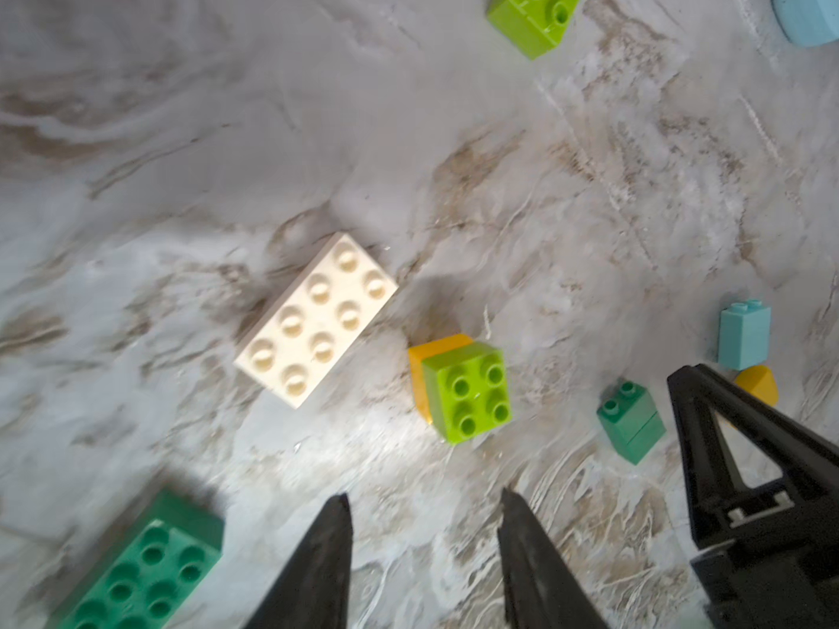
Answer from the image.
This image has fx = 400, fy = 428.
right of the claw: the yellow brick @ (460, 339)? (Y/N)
Y.

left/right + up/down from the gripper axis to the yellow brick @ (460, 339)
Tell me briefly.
Move 1.6 centimeters right and 2.0 centimeters down.

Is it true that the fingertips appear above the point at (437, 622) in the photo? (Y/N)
Y.

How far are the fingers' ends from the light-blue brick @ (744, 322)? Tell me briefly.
Around 28.6 centimeters, I'd say.

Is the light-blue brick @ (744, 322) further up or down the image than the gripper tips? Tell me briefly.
The light-blue brick @ (744, 322) is further up in the image.

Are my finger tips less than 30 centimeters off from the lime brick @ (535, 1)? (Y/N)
Y.

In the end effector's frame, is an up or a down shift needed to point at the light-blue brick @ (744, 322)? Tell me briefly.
It's down in the gripper's frame.

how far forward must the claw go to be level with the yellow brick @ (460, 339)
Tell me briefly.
Estimated 10.0 centimeters.

